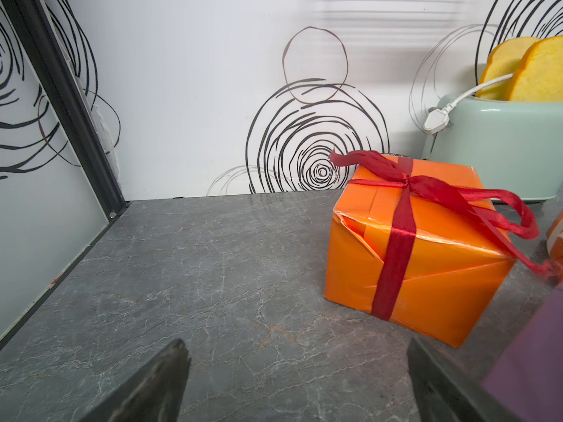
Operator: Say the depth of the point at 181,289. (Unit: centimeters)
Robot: That's 29.2 centimeters.
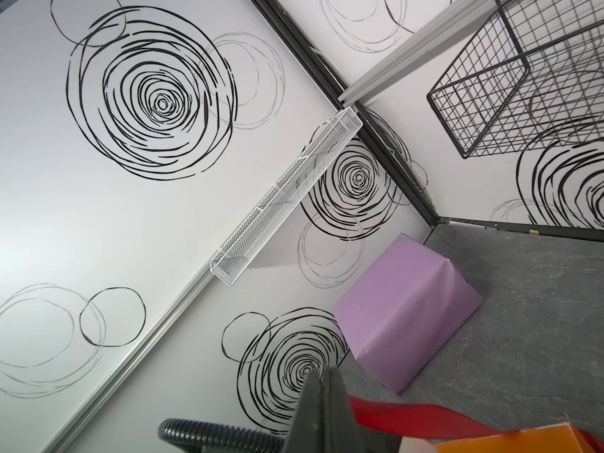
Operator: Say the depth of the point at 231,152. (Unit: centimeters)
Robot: That's 65.5 centimeters.
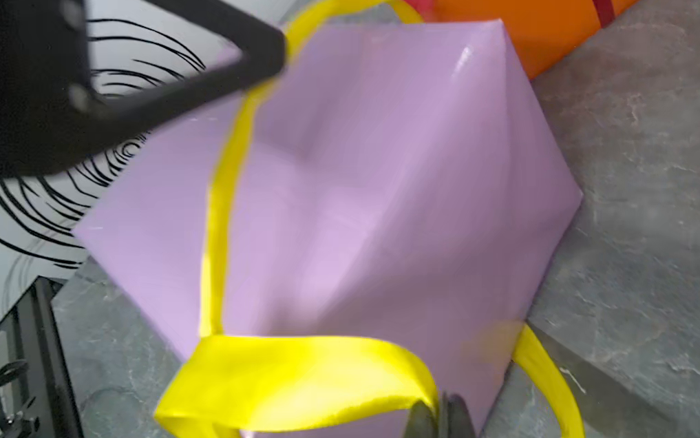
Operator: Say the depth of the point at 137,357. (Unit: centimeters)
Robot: That's 46.9 centimeters.
